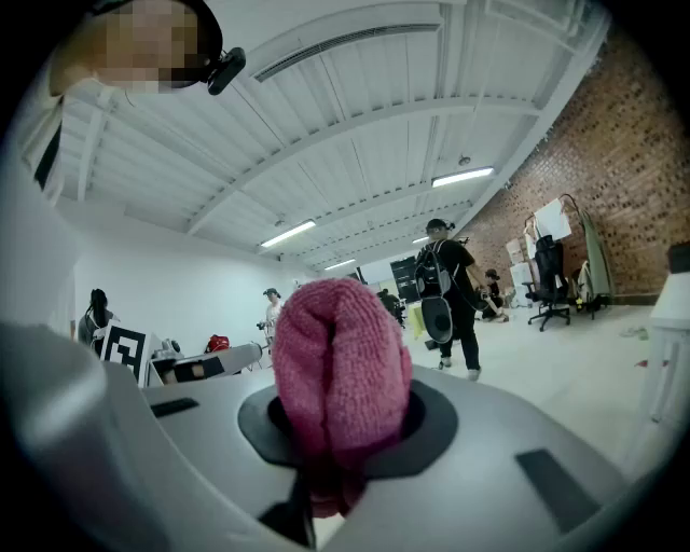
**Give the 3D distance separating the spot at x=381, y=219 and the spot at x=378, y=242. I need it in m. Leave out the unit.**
1.18

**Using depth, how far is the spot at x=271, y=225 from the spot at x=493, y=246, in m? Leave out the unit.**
5.32

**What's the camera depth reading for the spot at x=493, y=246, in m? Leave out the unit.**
3.34

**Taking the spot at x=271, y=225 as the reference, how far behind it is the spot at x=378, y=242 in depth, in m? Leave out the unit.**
2.12

